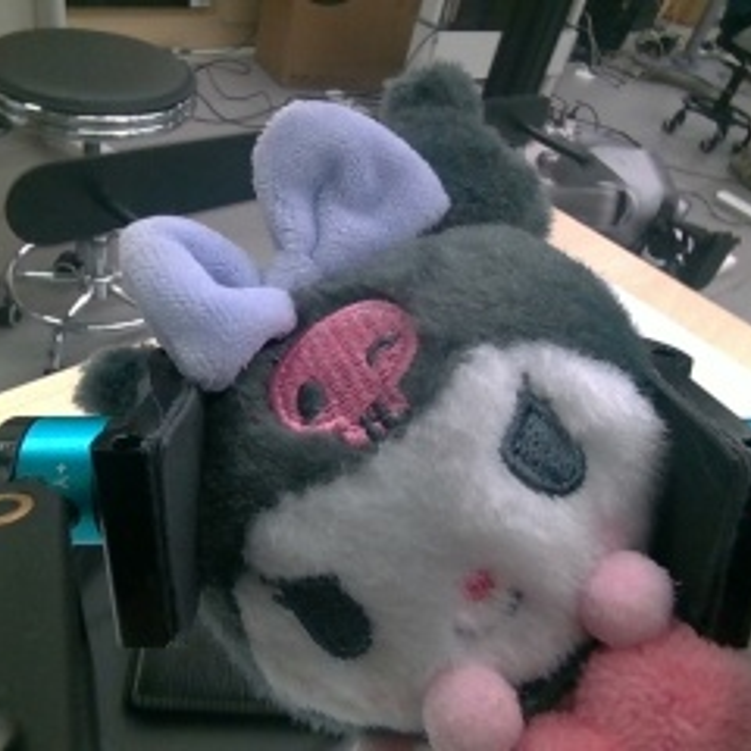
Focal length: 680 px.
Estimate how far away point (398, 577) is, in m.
0.082
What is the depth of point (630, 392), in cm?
8.3
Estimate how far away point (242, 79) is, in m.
2.440
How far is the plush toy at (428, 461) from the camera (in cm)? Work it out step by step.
Real span ≈ 6.2 cm
Endpoints: (200, 536), (664, 384)
Span in pixels = √((664 − 200)² + (536 − 384)²) = 488 px
Distance from the camera = focal length × real span ÷ span in pixels = 680 × 6.2 ÷ 488 = 8.6 cm
